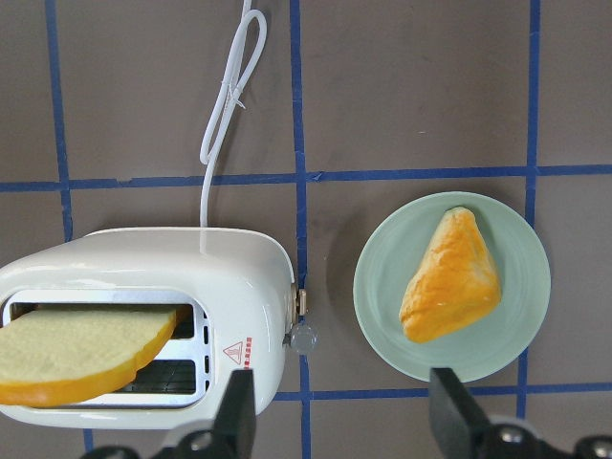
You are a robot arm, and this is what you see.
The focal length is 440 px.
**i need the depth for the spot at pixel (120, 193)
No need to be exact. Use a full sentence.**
The z-distance from the camera to the spot at pixel (120, 193) is 462 millimetres.

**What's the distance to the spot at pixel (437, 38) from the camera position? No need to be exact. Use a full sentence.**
From where the picture was taken, the spot at pixel (437, 38) is about 442 millimetres away.

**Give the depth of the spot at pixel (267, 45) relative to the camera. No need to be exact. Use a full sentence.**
The distance from the camera to the spot at pixel (267, 45) comes out to 443 millimetres.

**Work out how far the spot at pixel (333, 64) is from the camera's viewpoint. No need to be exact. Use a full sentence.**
Relative to the camera, the spot at pixel (333, 64) sits at a depth of 445 millimetres.

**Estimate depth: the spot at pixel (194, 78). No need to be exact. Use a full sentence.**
From where the picture was taken, the spot at pixel (194, 78) is about 447 millimetres away.

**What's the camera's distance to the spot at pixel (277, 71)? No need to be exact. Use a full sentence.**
Along the camera's viewing axis, the spot at pixel (277, 71) is 446 millimetres out.

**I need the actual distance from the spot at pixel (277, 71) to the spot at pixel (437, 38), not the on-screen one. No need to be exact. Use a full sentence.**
The 3D distance between the spot at pixel (277, 71) and the spot at pixel (437, 38) comes to 163 millimetres.

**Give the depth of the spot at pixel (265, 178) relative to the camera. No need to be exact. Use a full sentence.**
The spot at pixel (265, 178) lies at roughly 460 millimetres from the camera.

